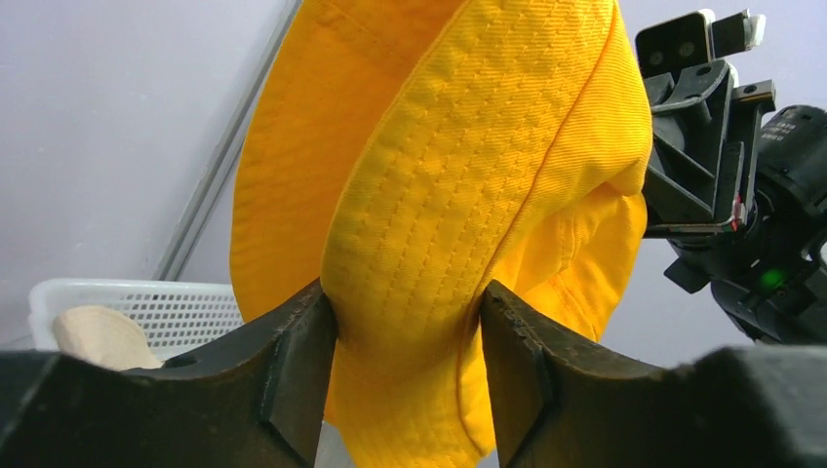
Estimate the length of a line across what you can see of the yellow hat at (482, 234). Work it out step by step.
Real span ≈ 17.4 cm
Edges: (232, 234), (642, 234)
Span in the image = 642 − 232 = 410 px
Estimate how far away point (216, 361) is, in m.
0.07
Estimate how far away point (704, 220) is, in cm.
20.6
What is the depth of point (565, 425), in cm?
6.5
